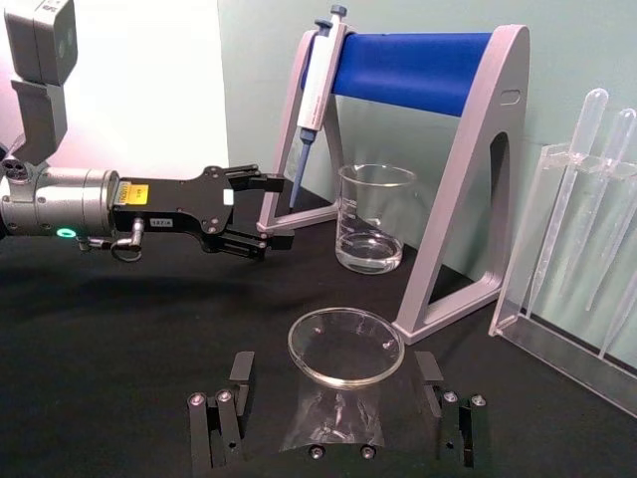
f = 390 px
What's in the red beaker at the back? It's clear, not red; it holds clear liquid.
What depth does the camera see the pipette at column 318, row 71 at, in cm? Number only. 44.7
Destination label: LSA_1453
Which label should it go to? LSA_1453
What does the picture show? A robot arm and a gripper on a black table with glass beakers, a pipette on a blue and grey stand, and a clear rack of plastic droppers.
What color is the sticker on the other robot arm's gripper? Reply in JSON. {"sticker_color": "yellow"}
